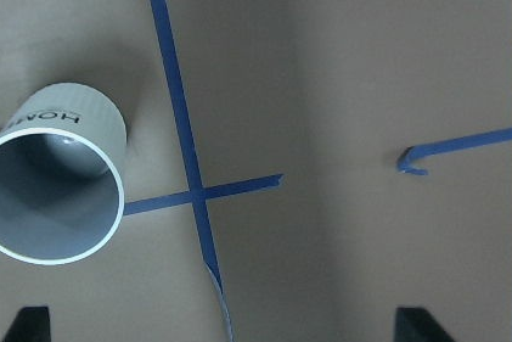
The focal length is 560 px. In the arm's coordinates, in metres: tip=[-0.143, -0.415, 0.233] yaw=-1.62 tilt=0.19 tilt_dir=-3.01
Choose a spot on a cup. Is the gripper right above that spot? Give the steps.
Cup: at (45, 208)
Where the gripper would land: (181, 100)
Offset right in the picture ≈ -0.090 m
Offset up in the picture ≈ -0.057 m
Picture right, in the arm's axes = (cos(yaw), sin(yaw)) = (cos(-1.62), sin(-1.62)) = (-0.049, -0.999)
Picture up, in the arm's axes = (-sin(yaw), cos(yaw)) = (0.999, -0.049)
Move = offset right * picture right + offset up * picture up = -0.090 * (-0.049, -0.999) + (-0.057) * (0.999, -0.049) = (-0.053, 0.093) m
New position = tip + move = (-0.143, -0.415) + (-0.053, 0.093) = (-0.196, -0.322) m
Length of the move = sqrt((-0.053)^2 + 0.093^2) = 0.107 m
Lined up (within 0.02 m)? 0.107 >= 0.02, so no
